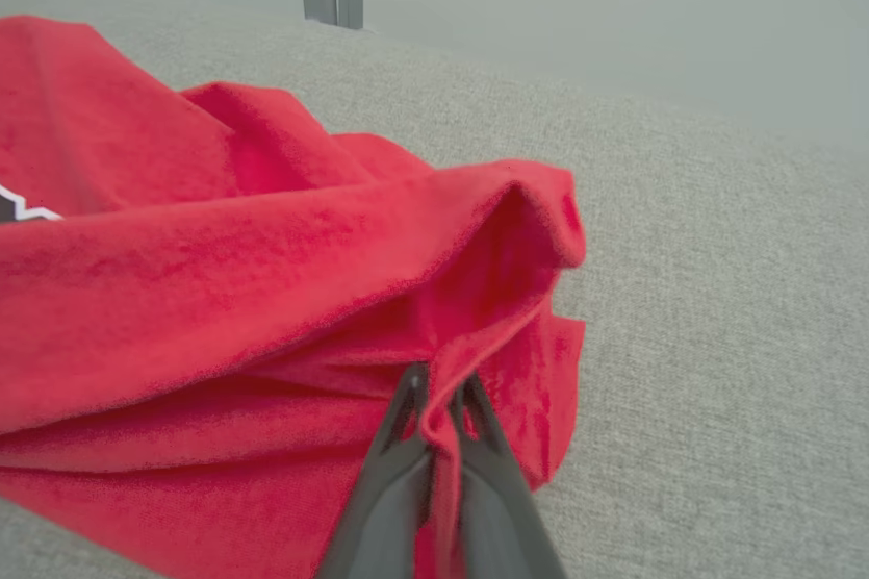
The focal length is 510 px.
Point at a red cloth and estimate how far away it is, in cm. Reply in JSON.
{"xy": [190, 275], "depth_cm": 11.2}
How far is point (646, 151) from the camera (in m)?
0.249
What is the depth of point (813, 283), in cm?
19.9
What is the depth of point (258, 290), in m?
0.112
